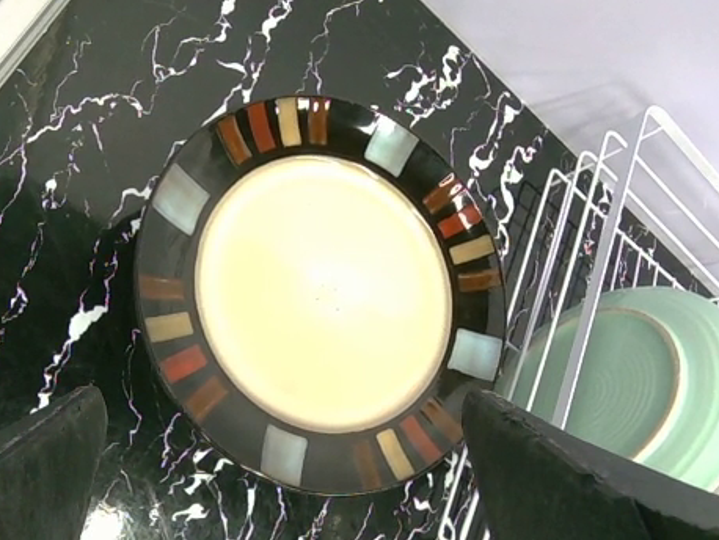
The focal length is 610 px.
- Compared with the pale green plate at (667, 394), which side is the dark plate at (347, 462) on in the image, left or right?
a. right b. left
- b.
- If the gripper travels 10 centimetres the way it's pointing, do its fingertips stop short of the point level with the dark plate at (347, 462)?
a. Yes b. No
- b.
